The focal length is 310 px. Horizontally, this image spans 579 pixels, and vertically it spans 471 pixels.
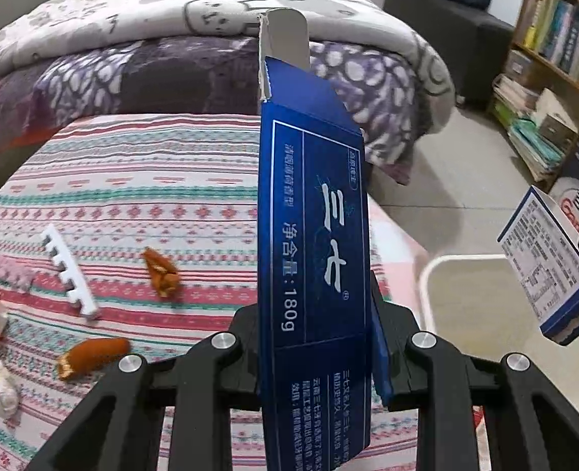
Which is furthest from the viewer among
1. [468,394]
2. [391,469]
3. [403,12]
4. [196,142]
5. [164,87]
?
[403,12]

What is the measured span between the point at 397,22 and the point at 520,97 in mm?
682

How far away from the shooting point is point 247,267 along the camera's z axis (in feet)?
0.968

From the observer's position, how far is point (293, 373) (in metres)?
0.079

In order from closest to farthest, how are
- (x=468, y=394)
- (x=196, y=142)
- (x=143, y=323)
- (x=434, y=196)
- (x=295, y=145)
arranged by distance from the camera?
(x=468, y=394) → (x=295, y=145) → (x=143, y=323) → (x=196, y=142) → (x=434, y=196)

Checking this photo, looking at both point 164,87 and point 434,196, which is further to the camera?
point 434,196

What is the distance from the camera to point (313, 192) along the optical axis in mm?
87

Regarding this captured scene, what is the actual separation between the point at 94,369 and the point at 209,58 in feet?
1.565

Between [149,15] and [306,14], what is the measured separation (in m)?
0.322

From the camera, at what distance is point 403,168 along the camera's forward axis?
0.534 metres

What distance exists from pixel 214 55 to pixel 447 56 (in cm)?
109.8

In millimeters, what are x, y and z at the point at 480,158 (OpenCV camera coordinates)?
(621, -241, 862)

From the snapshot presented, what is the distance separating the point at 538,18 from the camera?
607 millimetres

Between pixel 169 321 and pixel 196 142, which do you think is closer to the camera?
pixel 169 321

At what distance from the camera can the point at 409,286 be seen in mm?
280

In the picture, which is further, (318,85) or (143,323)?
(143,323)

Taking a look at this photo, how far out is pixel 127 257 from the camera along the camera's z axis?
29.6cm

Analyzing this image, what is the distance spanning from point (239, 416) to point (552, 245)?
253mm

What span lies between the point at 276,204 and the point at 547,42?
1190 mm

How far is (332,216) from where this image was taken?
90 millimetres

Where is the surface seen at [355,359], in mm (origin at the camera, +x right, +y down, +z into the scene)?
(19, 39, 91)

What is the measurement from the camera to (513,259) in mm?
189

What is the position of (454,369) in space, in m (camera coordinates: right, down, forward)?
(0.040, 0.034, 0.065)
